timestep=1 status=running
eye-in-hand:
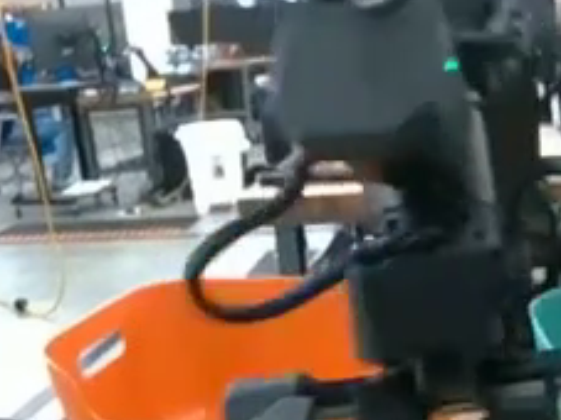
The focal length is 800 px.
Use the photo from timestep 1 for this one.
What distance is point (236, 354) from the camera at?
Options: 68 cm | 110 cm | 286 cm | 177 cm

68 cm

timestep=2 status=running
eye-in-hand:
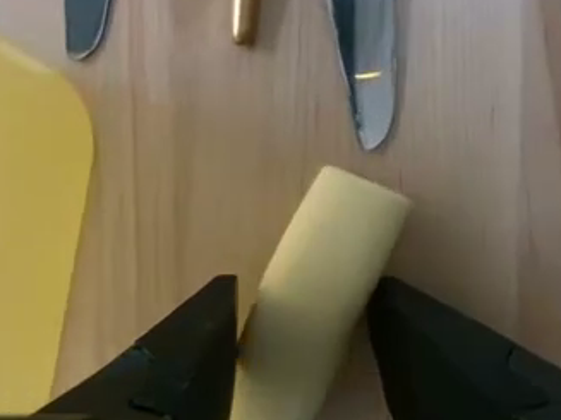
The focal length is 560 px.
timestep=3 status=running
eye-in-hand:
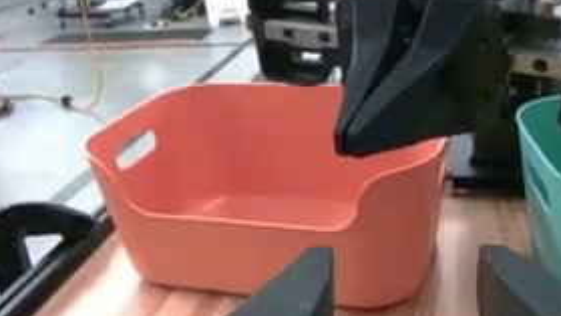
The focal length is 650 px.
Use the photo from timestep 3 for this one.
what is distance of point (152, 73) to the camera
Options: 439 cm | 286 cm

439 cm

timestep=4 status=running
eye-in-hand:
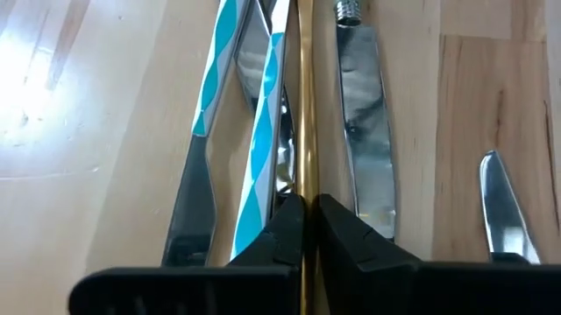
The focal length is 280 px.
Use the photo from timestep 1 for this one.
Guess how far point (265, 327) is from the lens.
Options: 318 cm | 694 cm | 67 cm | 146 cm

67 cm

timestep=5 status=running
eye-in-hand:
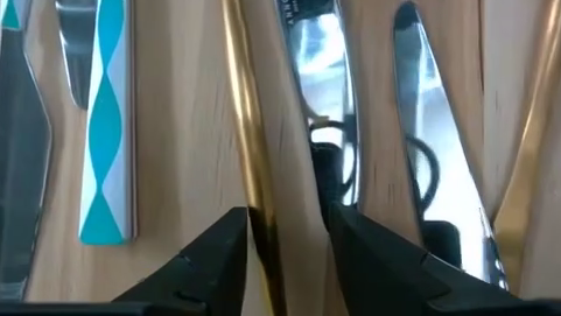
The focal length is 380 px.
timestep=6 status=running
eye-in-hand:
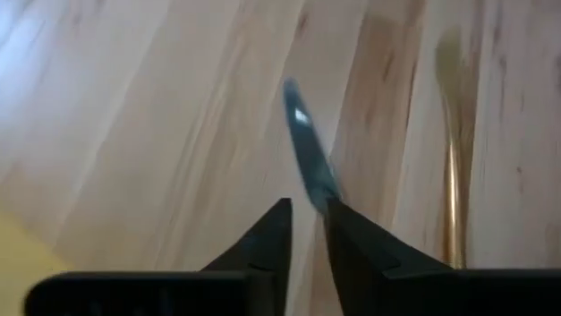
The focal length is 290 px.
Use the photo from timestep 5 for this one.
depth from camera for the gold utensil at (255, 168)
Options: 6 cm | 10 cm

10 cm

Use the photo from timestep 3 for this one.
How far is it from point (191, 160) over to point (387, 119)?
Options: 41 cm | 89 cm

41 cm

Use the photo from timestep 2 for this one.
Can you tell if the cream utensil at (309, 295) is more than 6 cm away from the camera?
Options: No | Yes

Yes

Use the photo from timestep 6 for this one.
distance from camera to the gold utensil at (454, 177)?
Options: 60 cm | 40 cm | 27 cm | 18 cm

18 cm

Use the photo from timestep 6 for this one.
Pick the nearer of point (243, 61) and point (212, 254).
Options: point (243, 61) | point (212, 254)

point (212, 254)

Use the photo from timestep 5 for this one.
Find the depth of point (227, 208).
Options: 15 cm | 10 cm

10 cm

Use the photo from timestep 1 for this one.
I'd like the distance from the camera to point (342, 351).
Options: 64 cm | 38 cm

64 cm

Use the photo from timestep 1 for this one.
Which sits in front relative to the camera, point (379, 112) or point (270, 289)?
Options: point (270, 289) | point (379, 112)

point (379, 112)

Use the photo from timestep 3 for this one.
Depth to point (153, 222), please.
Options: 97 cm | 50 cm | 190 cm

50 cm

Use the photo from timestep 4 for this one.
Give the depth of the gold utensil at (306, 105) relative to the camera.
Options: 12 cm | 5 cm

12 cm

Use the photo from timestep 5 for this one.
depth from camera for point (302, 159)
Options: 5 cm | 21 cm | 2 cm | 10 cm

10 cm

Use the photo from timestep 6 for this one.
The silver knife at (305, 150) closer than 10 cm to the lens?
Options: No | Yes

No

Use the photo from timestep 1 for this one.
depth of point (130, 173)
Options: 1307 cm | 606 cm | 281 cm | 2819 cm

606 cm

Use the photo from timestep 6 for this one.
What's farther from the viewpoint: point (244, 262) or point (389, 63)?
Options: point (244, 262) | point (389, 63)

point (389, 63)

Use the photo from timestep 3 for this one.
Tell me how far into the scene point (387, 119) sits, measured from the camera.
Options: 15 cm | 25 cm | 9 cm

25 cm

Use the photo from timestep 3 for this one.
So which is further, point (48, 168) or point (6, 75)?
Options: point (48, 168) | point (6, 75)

point (6, 75)

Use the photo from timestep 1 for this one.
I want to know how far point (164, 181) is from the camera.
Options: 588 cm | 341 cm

588 cm

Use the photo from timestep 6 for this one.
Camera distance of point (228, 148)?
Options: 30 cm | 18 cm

18 cm

